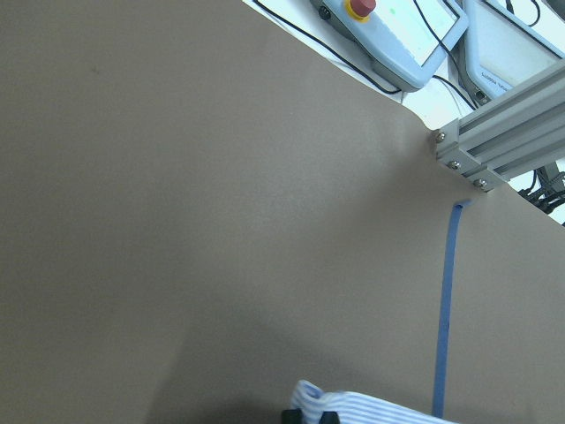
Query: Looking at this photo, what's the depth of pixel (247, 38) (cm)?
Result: 29.0 cm
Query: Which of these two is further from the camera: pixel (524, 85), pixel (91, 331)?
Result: pixel (524, 85)
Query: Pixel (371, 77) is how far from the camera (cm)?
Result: 51.6 cm
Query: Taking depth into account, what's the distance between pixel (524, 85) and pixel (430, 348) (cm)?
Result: 19.9 cm
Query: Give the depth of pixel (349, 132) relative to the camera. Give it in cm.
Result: 31.0 cm
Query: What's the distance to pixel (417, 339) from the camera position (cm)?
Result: 27.9 cm
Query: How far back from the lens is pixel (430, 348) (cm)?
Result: 28.3 cm
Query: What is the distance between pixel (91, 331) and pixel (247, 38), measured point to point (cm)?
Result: 21.5 cm
